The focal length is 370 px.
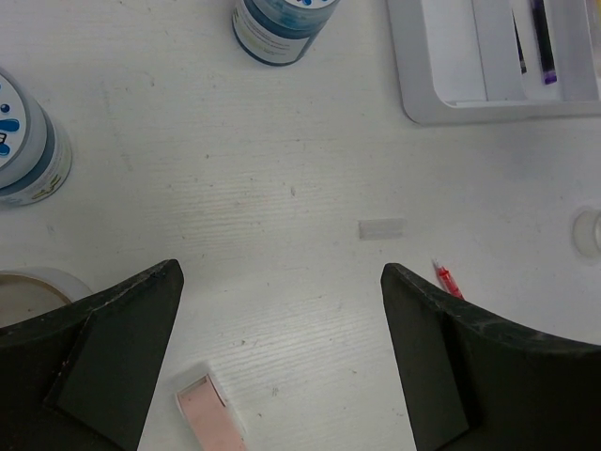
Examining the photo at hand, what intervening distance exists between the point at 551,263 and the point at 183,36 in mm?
393

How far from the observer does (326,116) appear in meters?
0.299

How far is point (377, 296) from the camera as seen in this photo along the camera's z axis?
0.997ft

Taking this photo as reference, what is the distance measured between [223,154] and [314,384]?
0.188m

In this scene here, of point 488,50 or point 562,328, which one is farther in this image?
point 562,328

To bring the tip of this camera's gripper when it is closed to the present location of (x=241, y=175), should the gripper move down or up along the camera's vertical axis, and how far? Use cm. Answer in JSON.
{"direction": "up", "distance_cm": 5.7}

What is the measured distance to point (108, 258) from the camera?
245 mm

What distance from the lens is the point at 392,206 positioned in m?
0.313

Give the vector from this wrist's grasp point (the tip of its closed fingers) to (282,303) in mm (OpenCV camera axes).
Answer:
(-3, 39, 130)

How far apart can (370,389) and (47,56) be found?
0.336 metres

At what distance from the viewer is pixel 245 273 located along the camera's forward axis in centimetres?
27.2

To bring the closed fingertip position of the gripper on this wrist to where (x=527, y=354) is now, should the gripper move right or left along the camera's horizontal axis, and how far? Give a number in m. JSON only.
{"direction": "right", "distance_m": 0.042}

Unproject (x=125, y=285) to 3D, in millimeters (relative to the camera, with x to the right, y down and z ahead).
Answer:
(-52, 18, 114)

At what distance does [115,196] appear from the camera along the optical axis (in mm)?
249

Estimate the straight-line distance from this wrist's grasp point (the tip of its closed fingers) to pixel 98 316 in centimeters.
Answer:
7.4

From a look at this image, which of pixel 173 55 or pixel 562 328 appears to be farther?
pixel 562 328

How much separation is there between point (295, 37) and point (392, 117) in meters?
0.114

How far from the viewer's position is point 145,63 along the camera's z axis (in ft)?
0.850

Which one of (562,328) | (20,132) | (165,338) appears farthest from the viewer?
(562,328)

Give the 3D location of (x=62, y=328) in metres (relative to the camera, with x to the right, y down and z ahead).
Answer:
(-0.051, 0.022, 0.080)

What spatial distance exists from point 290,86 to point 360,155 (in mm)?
79

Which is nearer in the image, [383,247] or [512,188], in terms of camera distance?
[383,247]

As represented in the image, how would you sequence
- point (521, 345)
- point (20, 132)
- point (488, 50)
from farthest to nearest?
point (488, 50)
point (20, 132)
point (521, 345)

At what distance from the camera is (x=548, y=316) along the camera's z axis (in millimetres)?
359

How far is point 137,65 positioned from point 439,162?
0.258 metres

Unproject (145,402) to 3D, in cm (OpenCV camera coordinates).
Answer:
(-4.8, 5.6, 11.7)

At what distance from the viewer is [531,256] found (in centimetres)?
35.6
